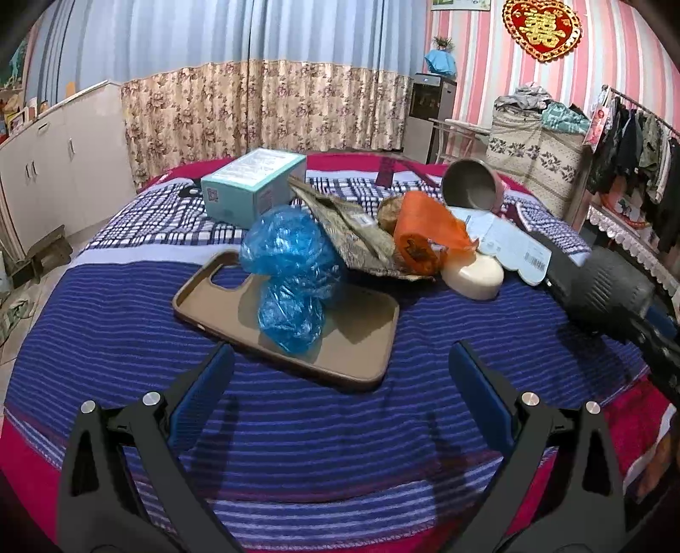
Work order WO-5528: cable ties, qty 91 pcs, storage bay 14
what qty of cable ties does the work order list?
It lists 91 pcs of cable ties.
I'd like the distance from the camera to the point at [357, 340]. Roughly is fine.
155mm
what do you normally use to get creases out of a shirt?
An iron
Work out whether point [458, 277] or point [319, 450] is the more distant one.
point [458, 277]
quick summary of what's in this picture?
A bedroom with a pile of mixed items, including a teal box, crumpled blue plastic and a tan tray-like piece, on a striped bedspread.
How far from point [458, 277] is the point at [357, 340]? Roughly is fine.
102mm
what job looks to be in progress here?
Probably picking up or tidying clutter
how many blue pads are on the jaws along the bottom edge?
There are two blue pads.
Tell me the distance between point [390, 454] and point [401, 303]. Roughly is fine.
106mm
